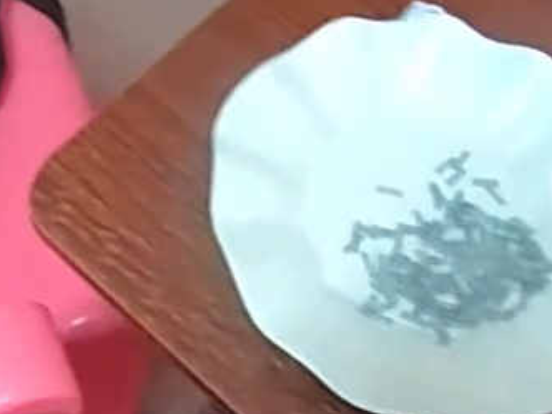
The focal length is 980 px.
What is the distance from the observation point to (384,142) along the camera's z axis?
1.520ft

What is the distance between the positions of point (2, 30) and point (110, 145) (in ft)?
0.947

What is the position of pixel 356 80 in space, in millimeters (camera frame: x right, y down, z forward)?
(36, -59, 464)

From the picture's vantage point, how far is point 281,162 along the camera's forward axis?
0.444 m

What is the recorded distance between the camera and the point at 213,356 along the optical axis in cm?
42.3

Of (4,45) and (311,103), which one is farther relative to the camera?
(4,45)

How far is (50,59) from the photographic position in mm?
714

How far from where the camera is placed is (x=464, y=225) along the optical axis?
457 mm

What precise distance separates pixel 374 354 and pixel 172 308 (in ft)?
0.285

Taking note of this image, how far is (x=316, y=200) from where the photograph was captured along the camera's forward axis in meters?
0.446

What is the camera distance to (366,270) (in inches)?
17.27

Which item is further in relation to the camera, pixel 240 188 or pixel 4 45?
pixel 4 45

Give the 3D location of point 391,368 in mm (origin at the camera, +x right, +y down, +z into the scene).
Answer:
(45, 65, 413)

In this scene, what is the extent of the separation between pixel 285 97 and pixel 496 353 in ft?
0.464

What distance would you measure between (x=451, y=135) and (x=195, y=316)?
14.7 centimetres

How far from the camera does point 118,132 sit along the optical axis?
0.450 m

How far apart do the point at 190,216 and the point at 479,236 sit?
12.9 centimetres

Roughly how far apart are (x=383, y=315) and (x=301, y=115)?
9.6 centimetres

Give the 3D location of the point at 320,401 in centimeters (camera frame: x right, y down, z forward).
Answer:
(1.7, 8.0, 41.8)

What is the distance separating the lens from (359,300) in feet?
1.418
